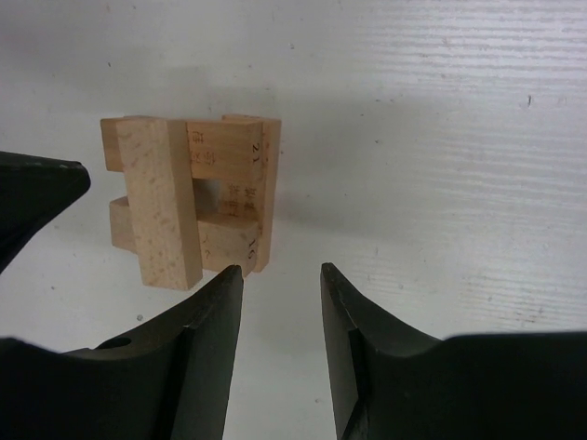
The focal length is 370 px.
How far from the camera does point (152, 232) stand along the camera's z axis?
160 mm

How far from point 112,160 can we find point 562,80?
19.1 centimetres

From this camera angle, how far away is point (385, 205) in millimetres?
172

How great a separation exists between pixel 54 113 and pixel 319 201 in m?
0.159

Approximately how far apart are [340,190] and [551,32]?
100 millimetres

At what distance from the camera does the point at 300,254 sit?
0.192 m

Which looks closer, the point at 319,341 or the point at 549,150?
the point at 549,150

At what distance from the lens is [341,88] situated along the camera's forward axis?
0.161 metres

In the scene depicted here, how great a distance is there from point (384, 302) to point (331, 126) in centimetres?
9.1

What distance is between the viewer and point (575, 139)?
143 millimetres

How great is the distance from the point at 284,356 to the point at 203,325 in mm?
141

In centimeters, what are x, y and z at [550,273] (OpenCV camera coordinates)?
(11.3, 2.3, 16.0)

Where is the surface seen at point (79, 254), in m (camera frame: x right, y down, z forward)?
(-0.138, 0.022, 0.235)

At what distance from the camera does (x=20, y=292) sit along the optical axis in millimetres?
263

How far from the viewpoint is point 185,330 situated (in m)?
0.081

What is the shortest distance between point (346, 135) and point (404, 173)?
0.102ft

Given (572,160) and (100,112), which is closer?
(572,160)

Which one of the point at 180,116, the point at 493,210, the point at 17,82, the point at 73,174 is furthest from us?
the point at 17,82

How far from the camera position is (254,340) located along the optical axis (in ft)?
0.712

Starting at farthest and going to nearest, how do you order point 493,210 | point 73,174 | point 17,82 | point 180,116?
point 17,82 > point 180,116 > point 493,210 > point 73,174

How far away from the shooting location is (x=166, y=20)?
0.173m

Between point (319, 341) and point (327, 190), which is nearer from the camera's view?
point (327, 190)

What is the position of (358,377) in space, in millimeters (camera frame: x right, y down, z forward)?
(11, 26, 60)
